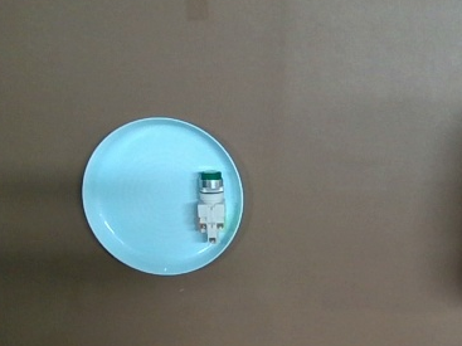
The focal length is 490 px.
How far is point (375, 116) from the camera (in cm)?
55.7
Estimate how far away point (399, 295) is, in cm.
61.3
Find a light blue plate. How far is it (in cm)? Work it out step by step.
Pixel: (145, 166)
Edges: (83, 196), (242, 196)
Size in pixels = 242 - 83 = 159 px
Real size ≈ 18.5 cm
Depth = focal length × real size / size in pixels = 490 × 18.5 / 159 = 57.0 cm
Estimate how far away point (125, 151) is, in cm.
56.2
